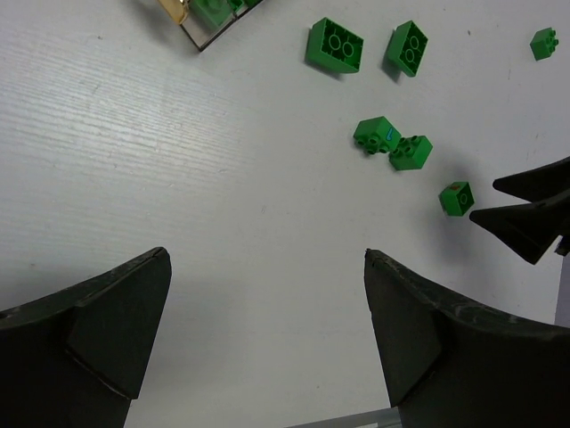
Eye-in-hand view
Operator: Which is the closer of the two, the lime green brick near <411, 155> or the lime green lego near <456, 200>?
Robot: lime green brick
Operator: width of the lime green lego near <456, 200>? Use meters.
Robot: 0.040
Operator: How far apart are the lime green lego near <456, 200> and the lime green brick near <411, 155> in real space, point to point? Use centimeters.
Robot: 10.5
